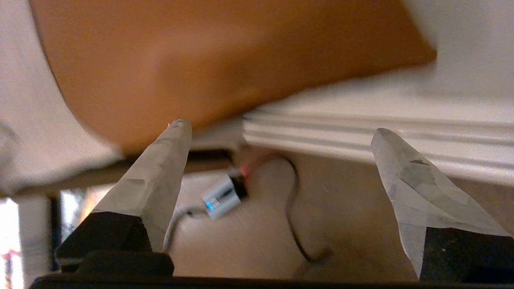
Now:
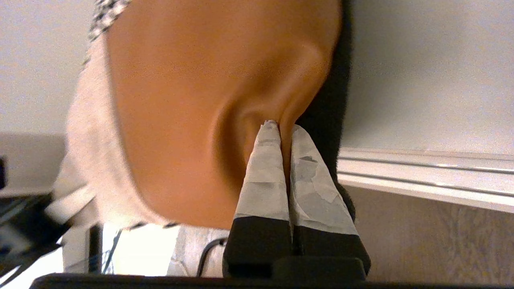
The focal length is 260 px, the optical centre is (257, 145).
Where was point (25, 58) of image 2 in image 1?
out of view
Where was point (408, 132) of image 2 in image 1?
[375, 103]
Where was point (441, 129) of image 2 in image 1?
[407, 99]
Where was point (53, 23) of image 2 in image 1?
out of view
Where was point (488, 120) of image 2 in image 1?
[450, 90]
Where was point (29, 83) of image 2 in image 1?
out of view
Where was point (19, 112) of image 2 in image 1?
out of view
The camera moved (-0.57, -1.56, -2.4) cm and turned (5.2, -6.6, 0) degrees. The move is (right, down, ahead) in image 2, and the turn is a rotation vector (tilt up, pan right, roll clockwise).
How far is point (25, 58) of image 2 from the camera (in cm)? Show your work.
Match in image 1: out of view, so can't triangulate
Estimated depth ≈ 47.4 cm
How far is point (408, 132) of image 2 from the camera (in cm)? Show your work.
Match in image 1: (375, 103)
Lens distortion: small
Corrected for the turn = (375, 103) rotated by (-5.2, 6.6, 0) degrees = (412, 125)
Shift in y = 125 - 132 = -7 px, too small to triangulate
Estimated depth ≈ 58.1 cm
